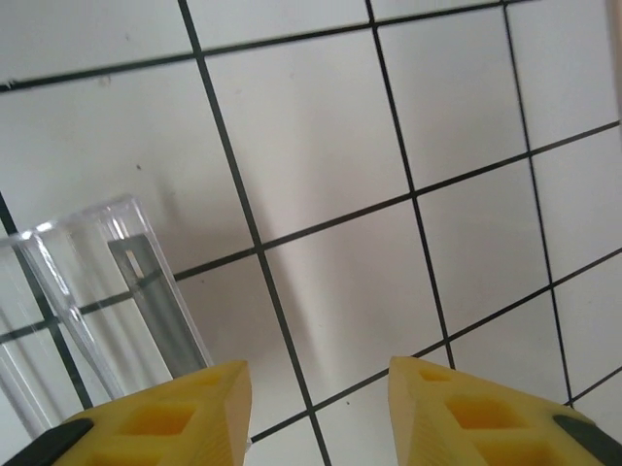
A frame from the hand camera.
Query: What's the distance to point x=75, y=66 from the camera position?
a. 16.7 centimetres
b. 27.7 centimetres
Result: a
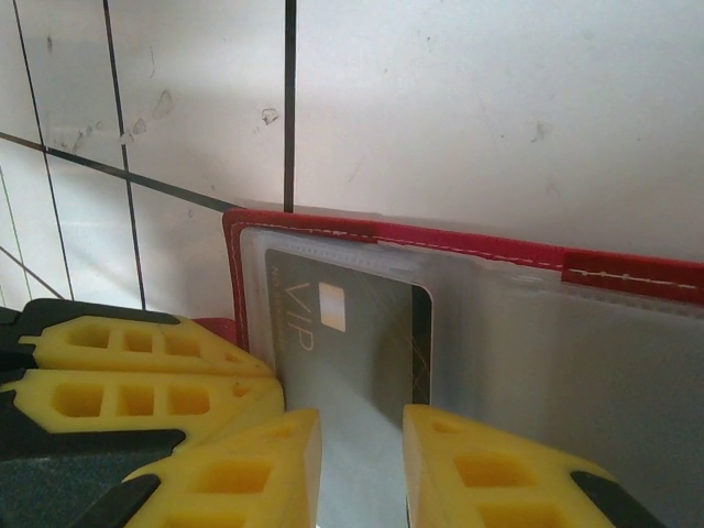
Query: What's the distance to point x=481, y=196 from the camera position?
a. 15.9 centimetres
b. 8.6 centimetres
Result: b
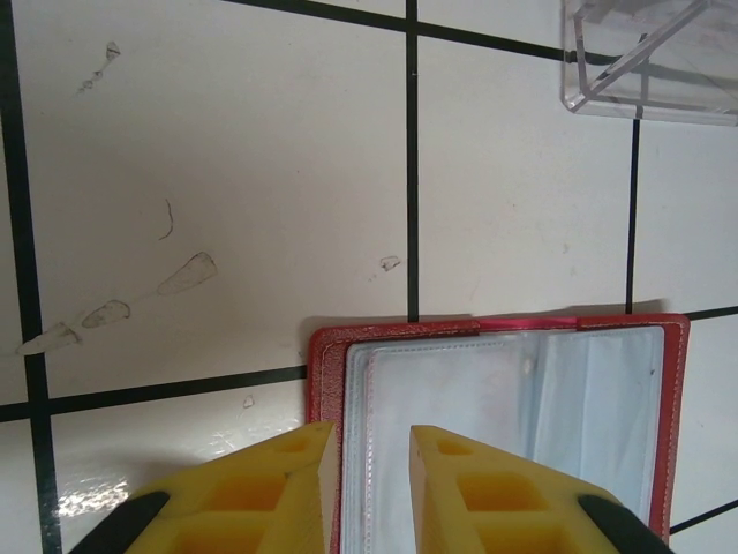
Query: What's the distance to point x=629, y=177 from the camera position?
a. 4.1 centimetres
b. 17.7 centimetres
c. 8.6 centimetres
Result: b
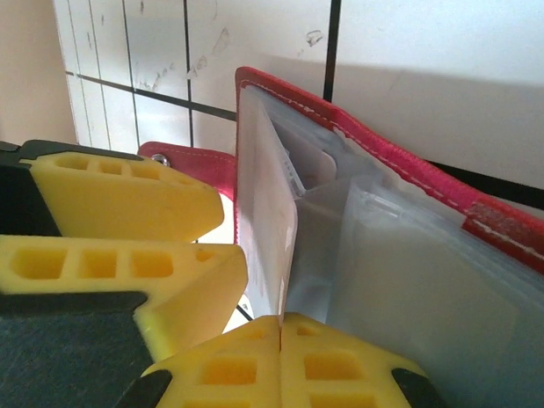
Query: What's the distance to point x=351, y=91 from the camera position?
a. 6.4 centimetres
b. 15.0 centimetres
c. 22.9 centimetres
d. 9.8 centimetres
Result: d
